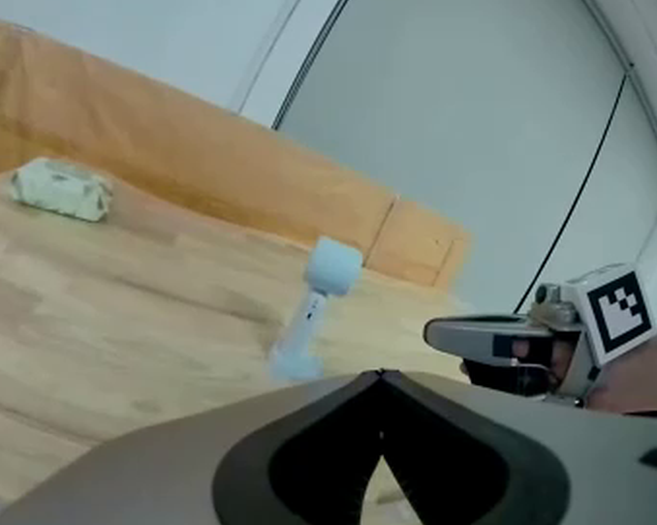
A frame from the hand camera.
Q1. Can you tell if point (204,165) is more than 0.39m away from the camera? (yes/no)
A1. Yes.

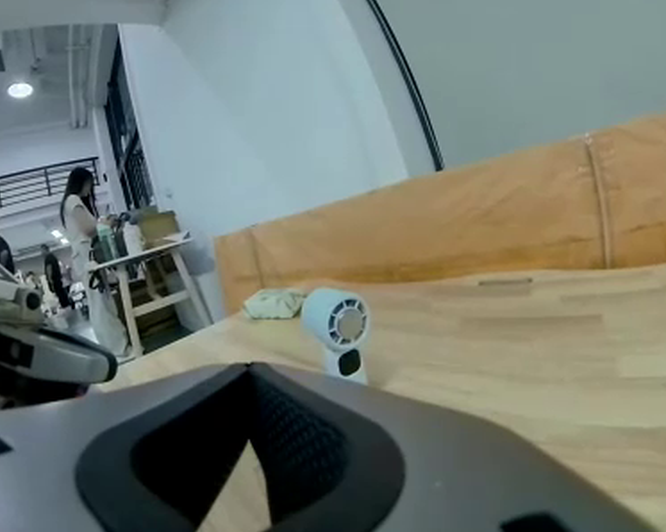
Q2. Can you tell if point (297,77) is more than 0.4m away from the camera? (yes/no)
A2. Yes.

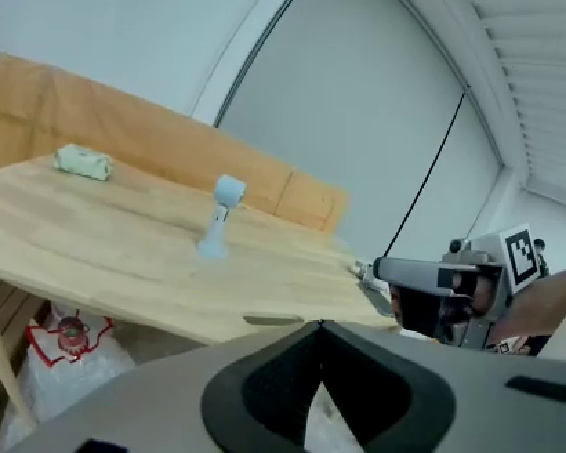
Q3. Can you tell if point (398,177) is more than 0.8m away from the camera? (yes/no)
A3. Yes.

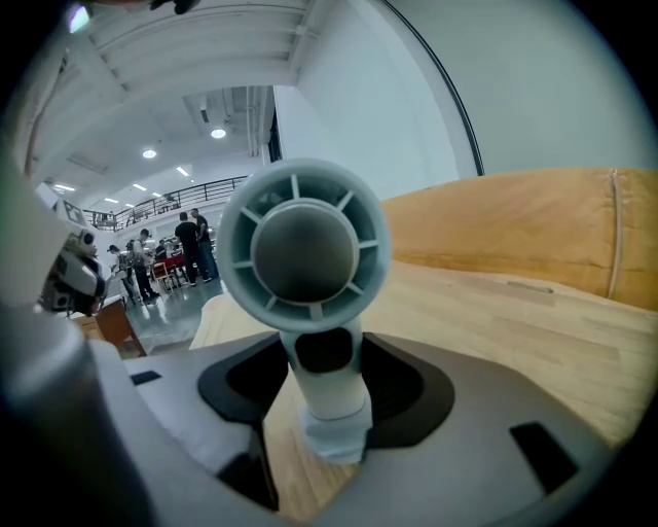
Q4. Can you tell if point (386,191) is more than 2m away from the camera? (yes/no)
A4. No.

